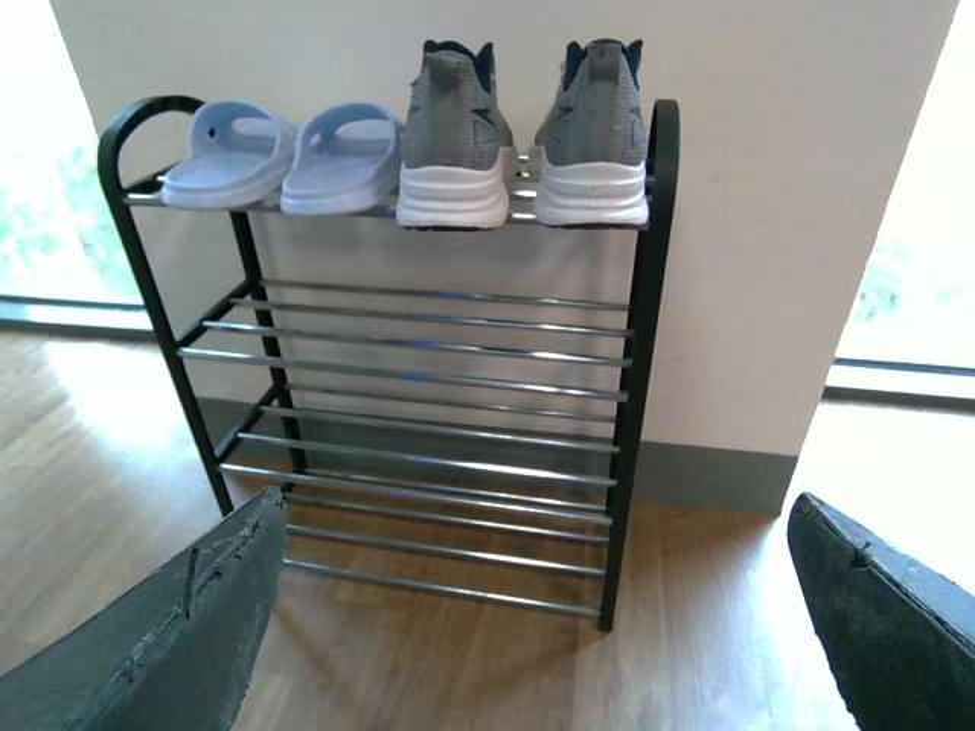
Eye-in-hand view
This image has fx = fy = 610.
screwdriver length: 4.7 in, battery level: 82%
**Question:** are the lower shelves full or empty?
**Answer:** they're empty

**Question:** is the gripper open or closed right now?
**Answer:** the gripper is open, with its two fingers wide apart.

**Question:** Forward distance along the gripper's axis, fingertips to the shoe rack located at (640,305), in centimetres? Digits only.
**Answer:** 38.4

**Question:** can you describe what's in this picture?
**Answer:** a black and silver metal rack stands on a wooden floor against a pale wall, with a pair of light slides and a pair of grey sneakers on top, and dark gripper fingers at the bottom corners.

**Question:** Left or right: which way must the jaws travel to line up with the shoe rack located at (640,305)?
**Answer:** right

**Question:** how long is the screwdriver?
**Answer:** 4.7 in

